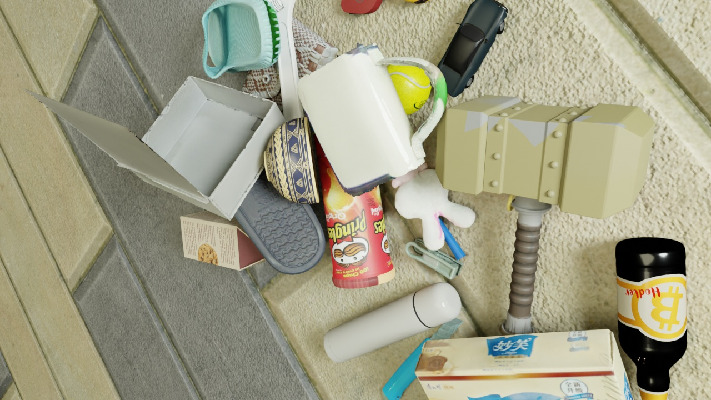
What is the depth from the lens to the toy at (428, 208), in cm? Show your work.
Edges: (414, 170), (460, 227)
Actual size across the line of sight ≈ 9.1 cm
Size in pixels = √((460 - 414)² + (227 - 170)²) = 73 px
Focal length ≈ 510 px
Depth = focal length × actual size / size in pixels = 510 × 9.1 / 73 = 63.6 cm
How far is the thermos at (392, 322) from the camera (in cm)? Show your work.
Edges: (325, 351), (459, 294)
Actual size across the line of sight ≈ 20.0 cm
Size in pixels = √((459 - 325)² + (351 - 294)²) = 146 px
Depth = focal length × actual size / size in pixels = 510 × 20.0 / 146 = 69.9 cm
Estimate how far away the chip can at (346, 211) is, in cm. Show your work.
Edges: (314, 136), (336, 286)
Actual size across the line of sight ≈ 20.3 cm
Size in pixels = √((336 - 314)² + (286 - 136)²) = 152 px
Depth = focal length × actual size / size in pixels = 510 × 20.3 / 152 = 68.1 cm
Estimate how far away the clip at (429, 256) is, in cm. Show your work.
Edges: (407, 243), (458, 272)
Actual size across the line of sight ≈ 7.7 cm
Size in pixels = √((458 - 407)² + (272 - 243)²) = 59 px
Depth = focal length × actual size / size in pixels = 510 × 7.7 / 59 = 66.6 cm
